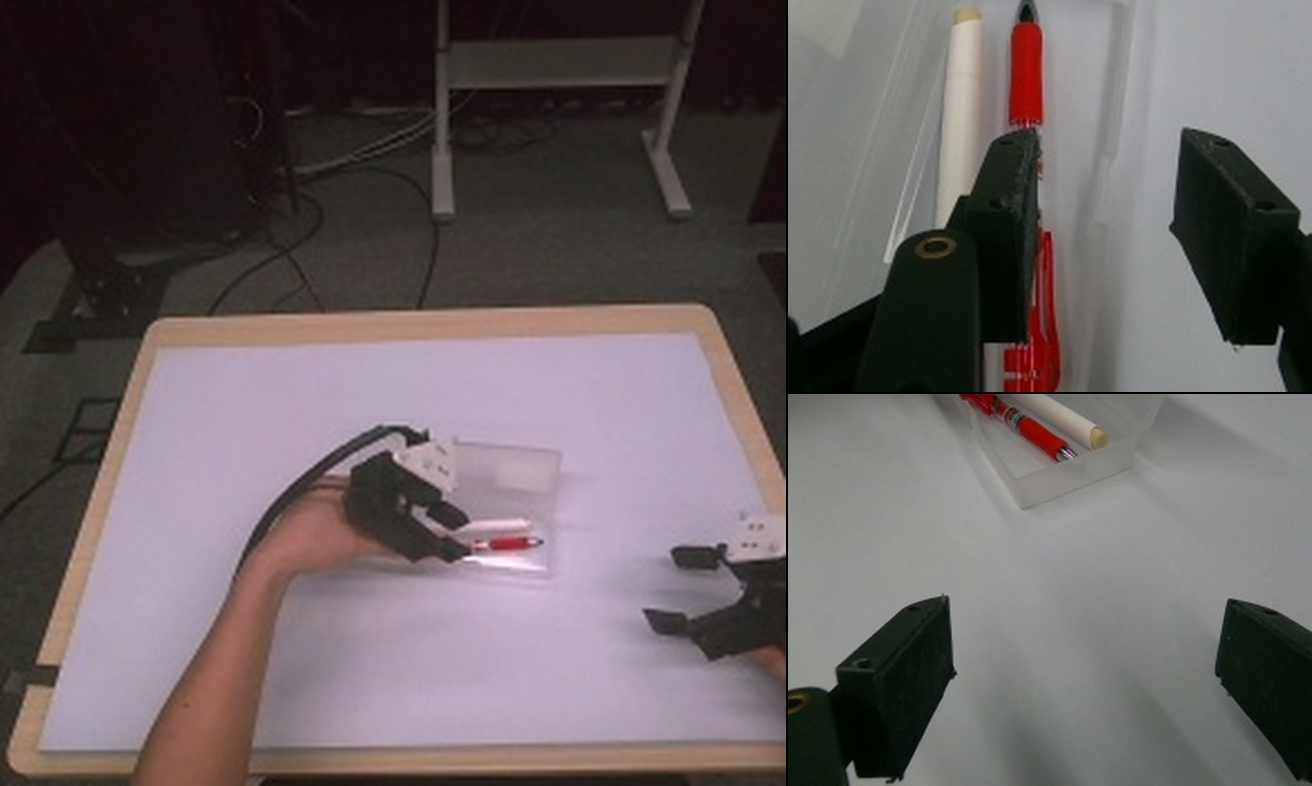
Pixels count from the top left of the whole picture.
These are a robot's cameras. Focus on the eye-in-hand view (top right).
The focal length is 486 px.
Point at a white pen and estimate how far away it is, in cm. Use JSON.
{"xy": [960, 108], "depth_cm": 17.1}
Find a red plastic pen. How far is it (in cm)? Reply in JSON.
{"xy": [1025, 74], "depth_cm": 16.9}
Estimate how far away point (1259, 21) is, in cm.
19.2
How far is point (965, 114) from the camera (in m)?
0.17
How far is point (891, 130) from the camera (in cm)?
17.2
